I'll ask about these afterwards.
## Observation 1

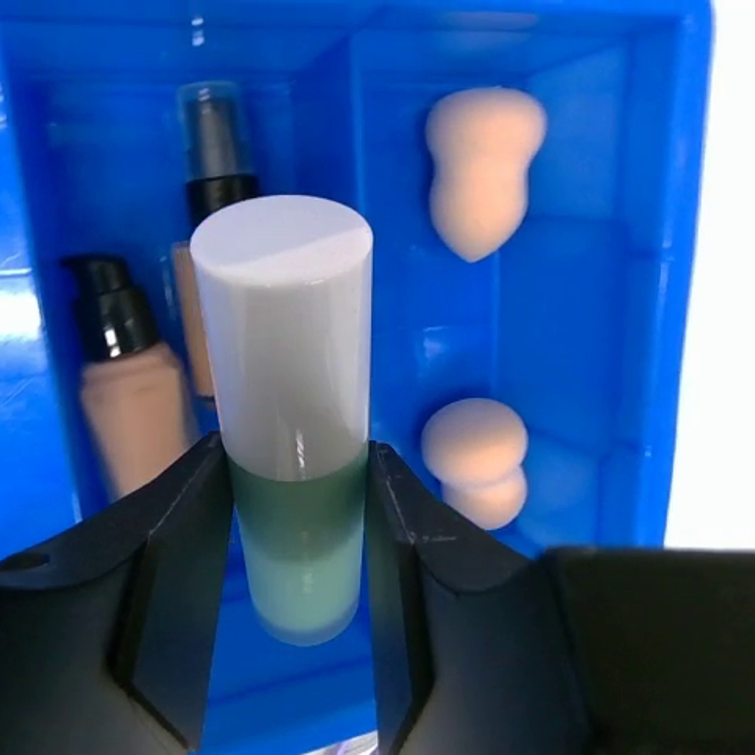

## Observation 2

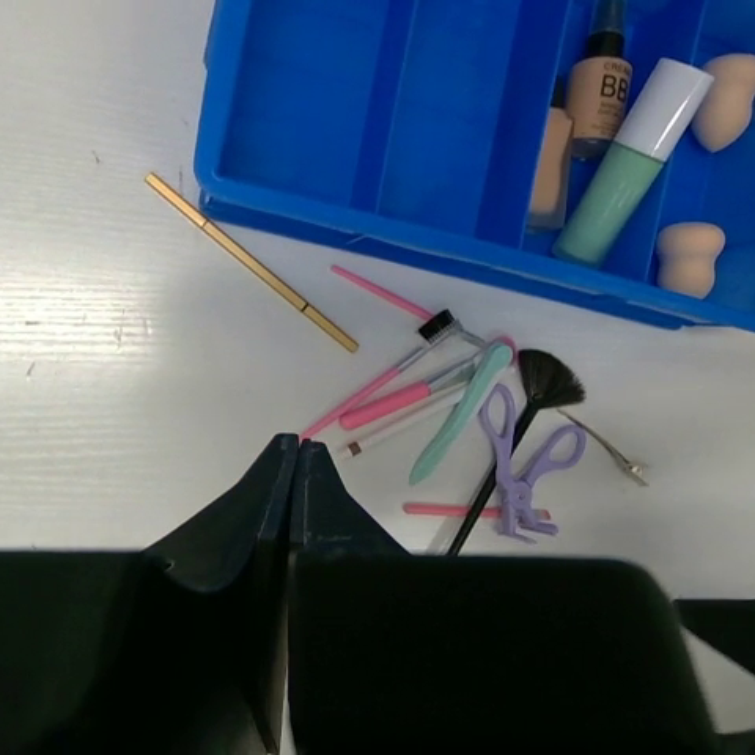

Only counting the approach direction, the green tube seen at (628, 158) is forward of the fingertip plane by 23.8 centimeters.
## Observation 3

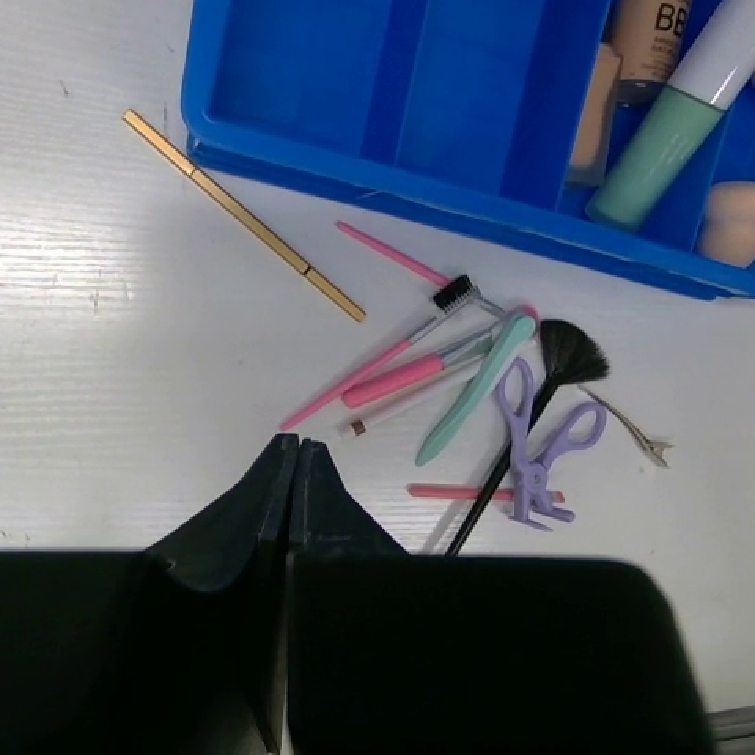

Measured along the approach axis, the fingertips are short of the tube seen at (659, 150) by 20.9 centimeters.
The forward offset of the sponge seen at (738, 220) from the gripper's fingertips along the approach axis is 21.4 centimeters.
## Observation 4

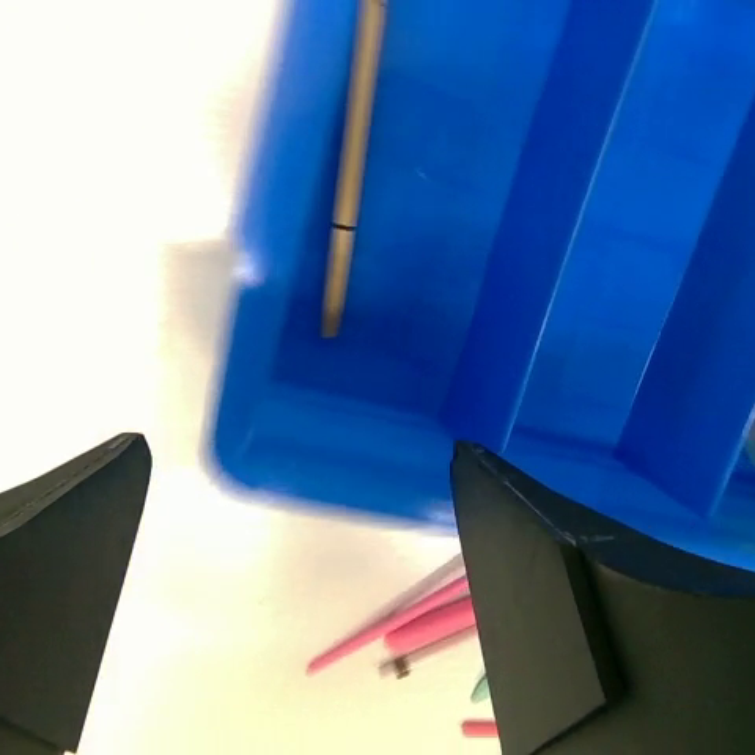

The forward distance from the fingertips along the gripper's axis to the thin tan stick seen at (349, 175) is 11.0 centimeters.
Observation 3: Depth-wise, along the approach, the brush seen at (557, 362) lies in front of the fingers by 16.3 centimeters.
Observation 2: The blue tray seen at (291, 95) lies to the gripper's left.
